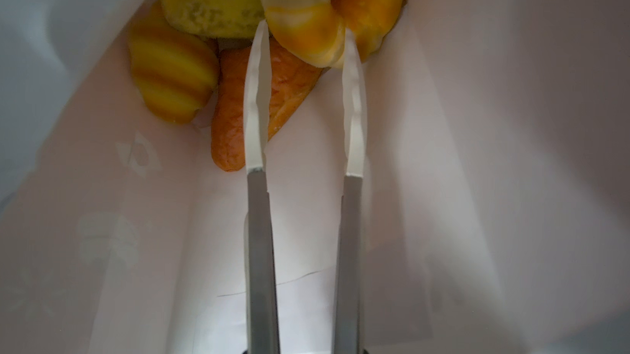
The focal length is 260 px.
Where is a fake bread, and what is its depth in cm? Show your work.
Pixel: (170, 73)
Opposite edges: (141, 94), (194, 36)
Size in pixels = sqrt((194 - 141)^2 + (94 - 36)^2) = 79 px
Actual size ≈ 4.9 cm
Depth = focal length * actual size / size in pixels = 260 * 4.9 / 79 = 16.1 cm
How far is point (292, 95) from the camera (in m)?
0.162
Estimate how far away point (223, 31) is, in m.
0.155
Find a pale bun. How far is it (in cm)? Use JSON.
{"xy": [301, 17], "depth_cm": 11.5}
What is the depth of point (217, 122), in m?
0.181
